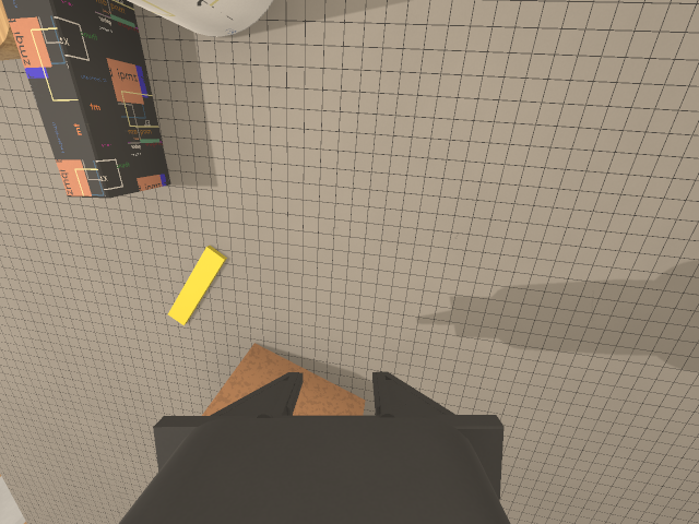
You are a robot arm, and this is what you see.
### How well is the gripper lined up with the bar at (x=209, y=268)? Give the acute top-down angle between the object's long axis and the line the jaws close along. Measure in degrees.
52

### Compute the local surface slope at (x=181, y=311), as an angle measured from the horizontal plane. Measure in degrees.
0

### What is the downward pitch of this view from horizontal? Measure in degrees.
66

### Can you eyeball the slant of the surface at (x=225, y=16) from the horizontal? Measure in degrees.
90

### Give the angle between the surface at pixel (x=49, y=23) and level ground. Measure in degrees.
1

